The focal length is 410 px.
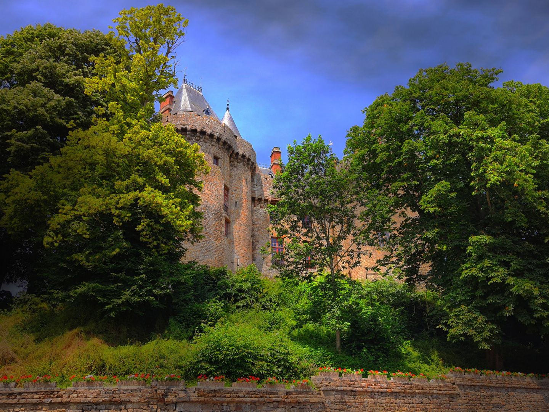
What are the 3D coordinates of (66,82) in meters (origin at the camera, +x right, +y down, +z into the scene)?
(-9.42, -5.59, 18.86)

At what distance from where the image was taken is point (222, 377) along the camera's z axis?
11.4 m

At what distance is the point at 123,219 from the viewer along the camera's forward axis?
1475 cm

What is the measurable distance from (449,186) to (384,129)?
4.21 metres

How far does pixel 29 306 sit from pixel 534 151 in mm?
20728

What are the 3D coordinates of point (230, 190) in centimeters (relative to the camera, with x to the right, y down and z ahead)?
(-296, -105, 2797)

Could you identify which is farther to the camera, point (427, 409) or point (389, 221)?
point (389, 221)

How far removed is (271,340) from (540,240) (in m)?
12.2

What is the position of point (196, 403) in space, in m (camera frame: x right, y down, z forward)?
(-2.04, 5.14, 10.73)

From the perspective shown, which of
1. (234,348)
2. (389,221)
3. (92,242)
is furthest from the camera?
(389,221)

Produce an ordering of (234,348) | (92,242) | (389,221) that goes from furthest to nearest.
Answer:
(389,221), (92,242), (234,348)

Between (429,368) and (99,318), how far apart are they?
12769 millimetres

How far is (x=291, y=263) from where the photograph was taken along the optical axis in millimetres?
16767

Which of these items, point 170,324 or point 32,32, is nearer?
point 170,324

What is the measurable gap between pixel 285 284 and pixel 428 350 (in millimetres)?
6965

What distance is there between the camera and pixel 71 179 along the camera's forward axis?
15.1 metres

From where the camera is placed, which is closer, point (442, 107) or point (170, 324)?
point (170, 324)

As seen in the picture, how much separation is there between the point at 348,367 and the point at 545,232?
9.67 metres

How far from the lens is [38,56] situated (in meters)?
19.1

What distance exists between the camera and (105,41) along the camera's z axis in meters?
20.9

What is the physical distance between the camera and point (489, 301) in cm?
1515

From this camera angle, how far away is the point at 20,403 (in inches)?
392

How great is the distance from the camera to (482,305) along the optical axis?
1513 centimetres
